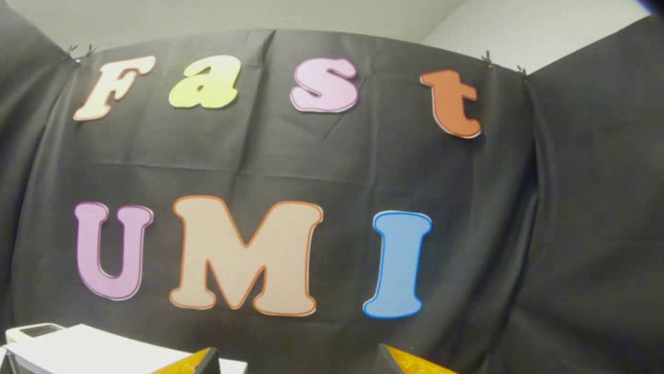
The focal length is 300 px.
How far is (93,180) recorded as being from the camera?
652mm

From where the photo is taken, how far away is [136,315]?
57.3 cm

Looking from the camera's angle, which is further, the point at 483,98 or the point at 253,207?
the point at 483,98

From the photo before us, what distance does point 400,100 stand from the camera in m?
0.84

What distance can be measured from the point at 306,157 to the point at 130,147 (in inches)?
20.11

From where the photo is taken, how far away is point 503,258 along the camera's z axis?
0.73 meters

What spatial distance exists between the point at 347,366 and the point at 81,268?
786 mm

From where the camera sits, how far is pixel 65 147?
2.198ft

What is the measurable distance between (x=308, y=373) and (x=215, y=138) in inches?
29.09

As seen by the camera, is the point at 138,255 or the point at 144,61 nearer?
the point at 138,255

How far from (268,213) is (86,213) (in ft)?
1.71

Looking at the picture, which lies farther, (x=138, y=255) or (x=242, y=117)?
(x=242, y=117)

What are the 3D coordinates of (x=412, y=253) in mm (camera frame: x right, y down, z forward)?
(206, 182, 709)

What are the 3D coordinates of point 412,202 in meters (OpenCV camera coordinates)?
(0.209, 0.040, 0.747)

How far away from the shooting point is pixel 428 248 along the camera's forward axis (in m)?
0.72

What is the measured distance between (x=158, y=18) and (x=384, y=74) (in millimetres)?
1315

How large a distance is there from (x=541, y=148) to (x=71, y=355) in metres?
1.32

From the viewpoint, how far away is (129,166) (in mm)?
682

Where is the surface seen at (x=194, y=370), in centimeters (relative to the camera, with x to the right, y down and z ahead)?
(-6.2, 9.5, 10.1)

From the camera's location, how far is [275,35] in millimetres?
902

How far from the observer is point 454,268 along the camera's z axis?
0.71m
